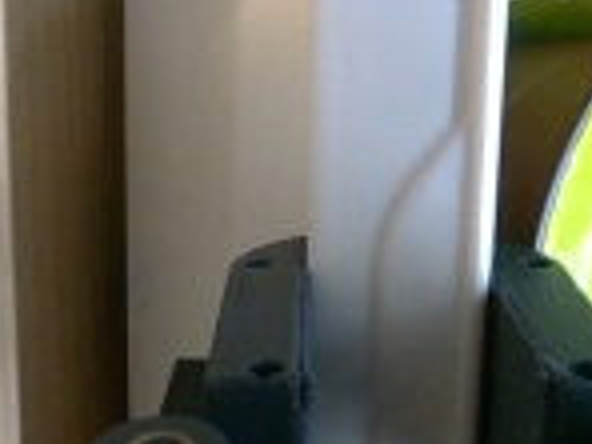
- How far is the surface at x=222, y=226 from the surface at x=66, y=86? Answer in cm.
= 3.6
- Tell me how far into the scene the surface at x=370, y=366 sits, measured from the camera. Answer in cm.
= 7.8
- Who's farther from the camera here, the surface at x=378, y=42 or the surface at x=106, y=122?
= surface at x=106, y=122
